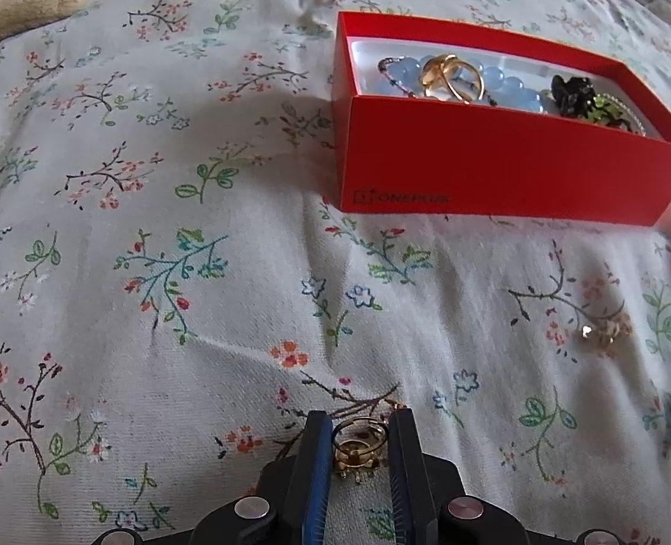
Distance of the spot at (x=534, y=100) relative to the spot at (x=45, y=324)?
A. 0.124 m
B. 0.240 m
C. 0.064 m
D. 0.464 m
B

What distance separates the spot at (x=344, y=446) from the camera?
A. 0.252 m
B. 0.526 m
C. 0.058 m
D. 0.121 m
D

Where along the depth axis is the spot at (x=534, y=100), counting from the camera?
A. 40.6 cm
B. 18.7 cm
B

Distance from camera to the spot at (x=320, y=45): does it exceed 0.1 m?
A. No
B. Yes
B

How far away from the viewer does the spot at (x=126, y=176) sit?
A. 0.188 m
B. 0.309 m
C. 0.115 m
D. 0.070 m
A

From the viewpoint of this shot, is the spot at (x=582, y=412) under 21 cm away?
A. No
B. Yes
B

